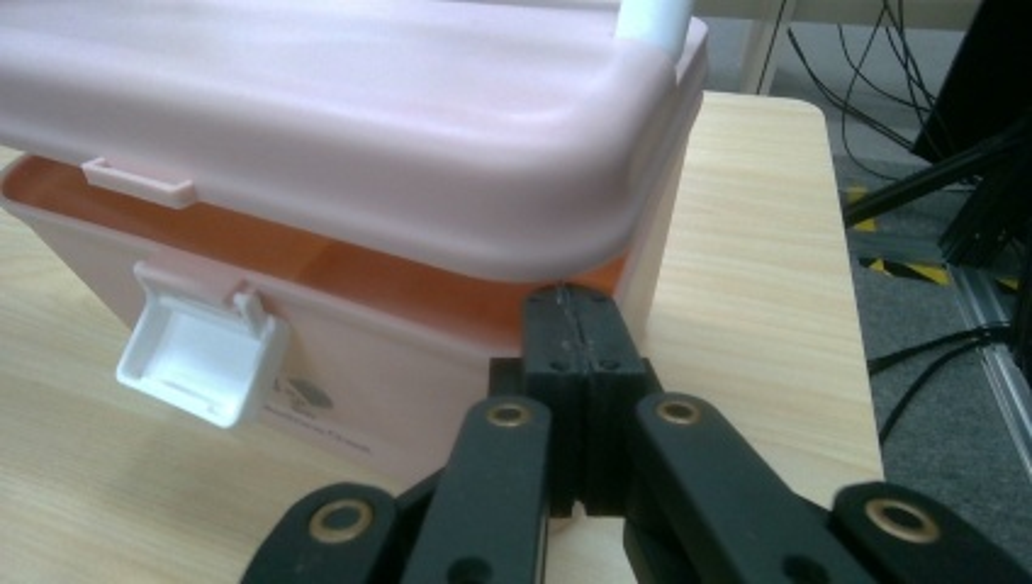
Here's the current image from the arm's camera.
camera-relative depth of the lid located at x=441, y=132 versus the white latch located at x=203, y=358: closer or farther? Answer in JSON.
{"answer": "closer"}

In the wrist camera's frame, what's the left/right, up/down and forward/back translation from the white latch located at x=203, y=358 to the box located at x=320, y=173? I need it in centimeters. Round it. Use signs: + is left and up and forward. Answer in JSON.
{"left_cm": -6, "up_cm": 4, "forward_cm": -6}

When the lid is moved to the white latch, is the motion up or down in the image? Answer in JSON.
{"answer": "down"}

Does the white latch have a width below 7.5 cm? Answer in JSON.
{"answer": true}

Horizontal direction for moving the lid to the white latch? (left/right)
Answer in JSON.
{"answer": "left"}

